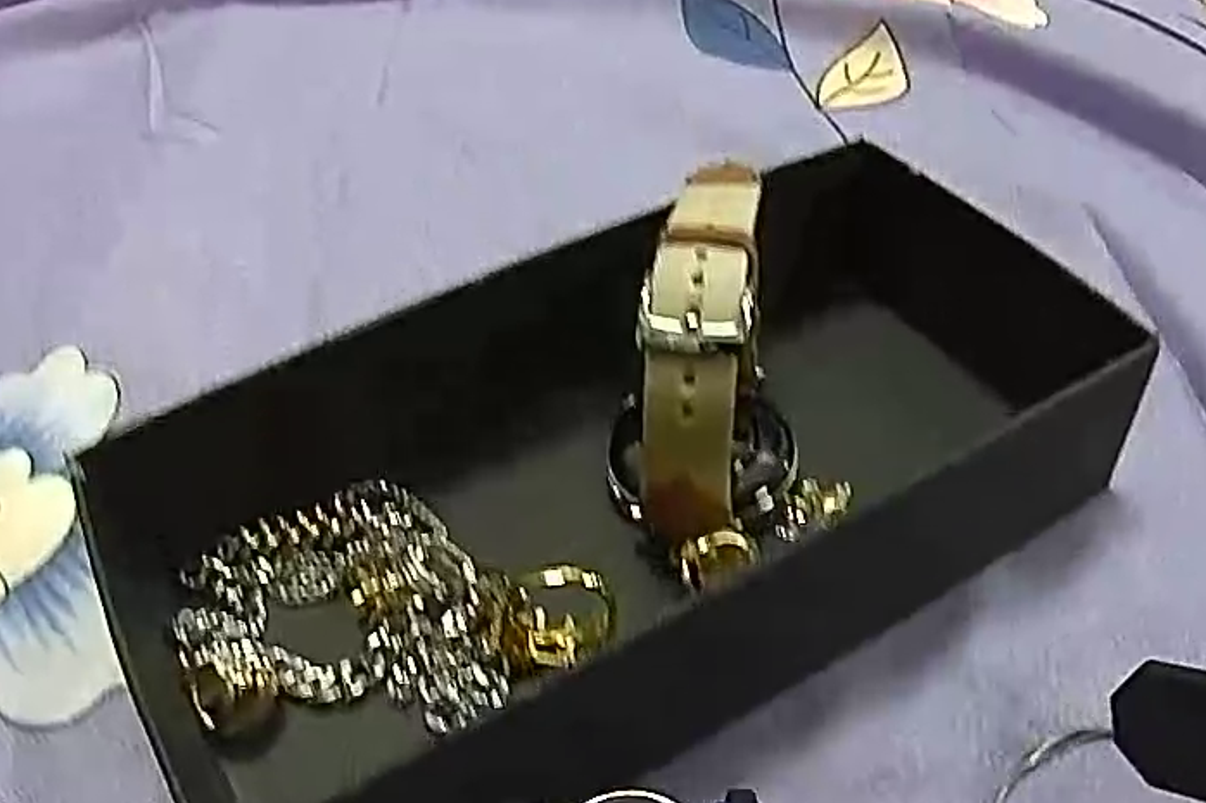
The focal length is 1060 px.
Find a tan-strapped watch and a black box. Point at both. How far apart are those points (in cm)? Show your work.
Tan-strapped watch: at (697, 322), depth: about 17.7 cm
Black box: at (945, 377), depth: about 24.5 cm
Gap across the image: about 6.5 cm
Depth gap = 24.5 - 17.7 = 6.8 cm
Straight-line distance = sqrt(gap across the image^2 + depth gap^2) = sqrt(6.5^2 + 6.8^2) = 9.4 cm
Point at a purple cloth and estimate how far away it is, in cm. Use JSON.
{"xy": [197, 142], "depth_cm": 31.6}
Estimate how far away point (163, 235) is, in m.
0.285
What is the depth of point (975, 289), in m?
0.231
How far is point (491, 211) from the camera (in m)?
0.288
